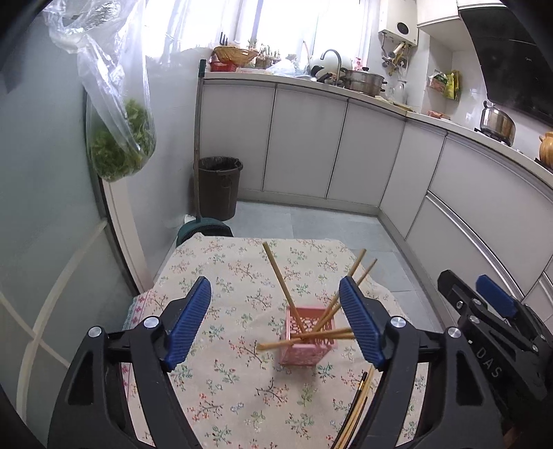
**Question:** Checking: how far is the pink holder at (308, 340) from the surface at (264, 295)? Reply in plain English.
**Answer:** Looks like 17.3 centimeters.

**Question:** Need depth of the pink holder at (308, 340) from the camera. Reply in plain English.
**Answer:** Looks like 28.6 centimeters.

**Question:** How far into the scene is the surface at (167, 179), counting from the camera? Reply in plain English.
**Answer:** Maybe 78.1 centimeters.

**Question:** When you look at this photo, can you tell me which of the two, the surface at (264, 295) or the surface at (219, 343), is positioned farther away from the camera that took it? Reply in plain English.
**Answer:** The surface at (264, 295) is farther.

